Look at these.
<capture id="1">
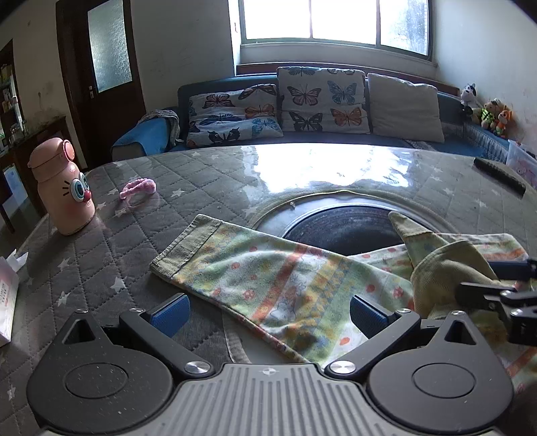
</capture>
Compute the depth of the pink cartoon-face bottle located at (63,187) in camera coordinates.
The depth is 27.4 cm.
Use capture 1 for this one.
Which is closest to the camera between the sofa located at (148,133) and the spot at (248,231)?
The spot at (248,231), I think.
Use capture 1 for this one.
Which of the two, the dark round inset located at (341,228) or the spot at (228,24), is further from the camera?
Farther: the spot at (228,24)
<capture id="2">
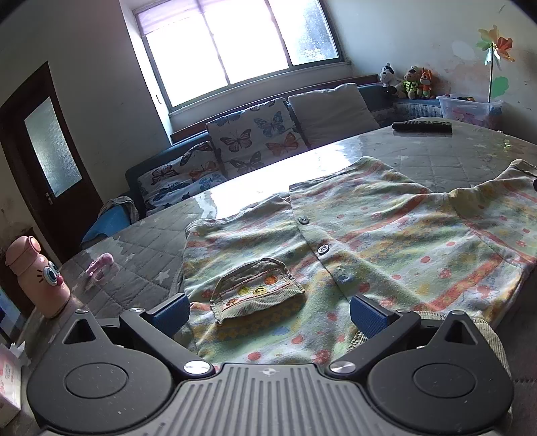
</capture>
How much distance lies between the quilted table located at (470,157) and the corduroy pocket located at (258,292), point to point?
Looks like 43.2 cm.
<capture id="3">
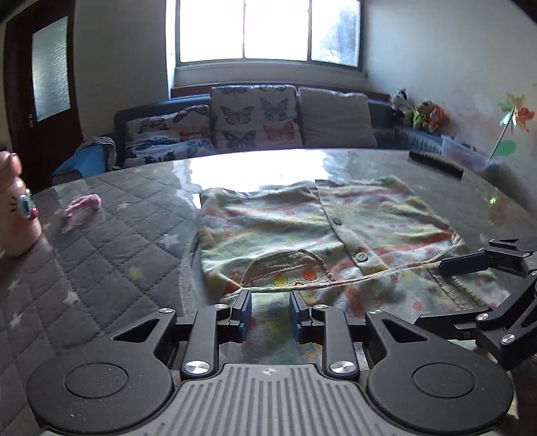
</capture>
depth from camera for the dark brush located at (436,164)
The dark brush located at (436,164) sits about 54.2 cm away.
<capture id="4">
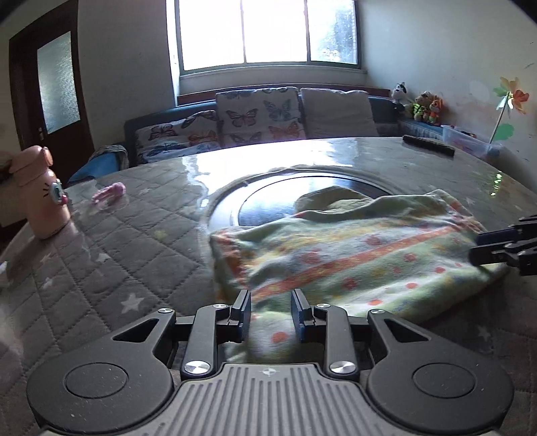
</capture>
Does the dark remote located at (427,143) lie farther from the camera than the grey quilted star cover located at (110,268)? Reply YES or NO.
YES
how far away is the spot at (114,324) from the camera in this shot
Somewhere near 17.5 cm.
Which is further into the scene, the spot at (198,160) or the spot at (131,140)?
The spot at (131,140) is farther.
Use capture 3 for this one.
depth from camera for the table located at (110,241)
That's 26.7 cm.
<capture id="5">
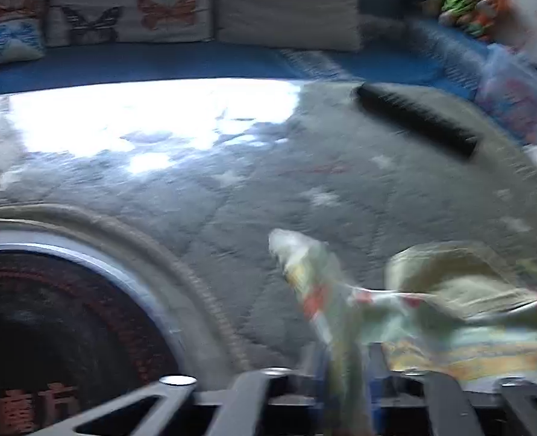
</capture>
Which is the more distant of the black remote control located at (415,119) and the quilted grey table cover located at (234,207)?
It's the black remote control.
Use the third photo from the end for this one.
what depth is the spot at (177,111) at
I'd say 152.5 cm.
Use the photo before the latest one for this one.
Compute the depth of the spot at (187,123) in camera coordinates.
About 158.0 cm from the camera.
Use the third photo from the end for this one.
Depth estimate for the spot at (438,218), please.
About 30.1 cm from the camera.
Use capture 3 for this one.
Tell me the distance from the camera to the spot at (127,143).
Its depth is about 142.2 cm.
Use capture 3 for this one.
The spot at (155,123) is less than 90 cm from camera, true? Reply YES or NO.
NO
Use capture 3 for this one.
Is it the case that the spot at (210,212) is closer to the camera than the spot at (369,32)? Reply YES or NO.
YES
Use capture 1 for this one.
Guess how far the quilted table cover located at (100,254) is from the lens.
27.8 cm or so.
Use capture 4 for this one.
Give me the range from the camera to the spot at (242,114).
About 162.6 cm.
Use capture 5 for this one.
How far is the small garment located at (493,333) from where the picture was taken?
It's roughly 24.1 cm from the lens.
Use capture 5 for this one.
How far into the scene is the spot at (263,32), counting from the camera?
It's 163.9 cm away.
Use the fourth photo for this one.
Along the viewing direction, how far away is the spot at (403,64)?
Depth: 175.7 cm.
